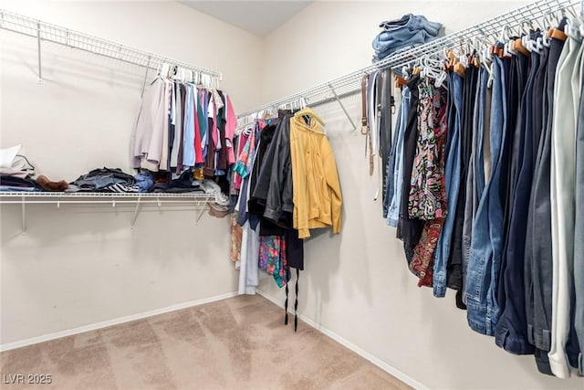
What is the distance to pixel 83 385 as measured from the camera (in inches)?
61.6

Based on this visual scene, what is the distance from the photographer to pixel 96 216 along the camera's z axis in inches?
86.0

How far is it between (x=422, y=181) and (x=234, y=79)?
236cm

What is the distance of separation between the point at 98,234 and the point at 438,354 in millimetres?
2424

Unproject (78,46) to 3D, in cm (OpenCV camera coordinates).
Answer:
(-154, -107, 207)

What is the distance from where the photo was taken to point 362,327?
6.31 feet

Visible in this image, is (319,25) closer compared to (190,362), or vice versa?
(190,362)

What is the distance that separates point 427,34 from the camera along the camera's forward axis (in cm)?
146

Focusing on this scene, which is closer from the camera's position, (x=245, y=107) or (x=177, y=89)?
(x=177, y=89)

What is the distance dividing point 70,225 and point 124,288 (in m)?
0.63

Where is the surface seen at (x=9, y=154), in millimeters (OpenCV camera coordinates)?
(-1665, -237, 1692)

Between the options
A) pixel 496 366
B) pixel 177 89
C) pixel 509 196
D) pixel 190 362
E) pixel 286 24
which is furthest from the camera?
pixel 286 24

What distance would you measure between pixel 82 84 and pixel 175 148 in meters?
0.86

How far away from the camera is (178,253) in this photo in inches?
101

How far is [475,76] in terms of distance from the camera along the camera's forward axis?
3.39 ft

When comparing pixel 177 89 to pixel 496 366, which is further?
pixel 177 89

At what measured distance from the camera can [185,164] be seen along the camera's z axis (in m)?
2.07

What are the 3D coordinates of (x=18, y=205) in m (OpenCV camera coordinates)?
(-1.82, 0.07, 1.91)

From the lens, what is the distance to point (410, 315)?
165 cm

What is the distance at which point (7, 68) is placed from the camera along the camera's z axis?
1.86 m

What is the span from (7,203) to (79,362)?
3.67ft

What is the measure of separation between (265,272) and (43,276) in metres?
1.60

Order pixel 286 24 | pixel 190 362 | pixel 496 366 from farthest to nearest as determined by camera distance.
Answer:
pixel 286 24 → pixel 190 362 → pixel 496 366
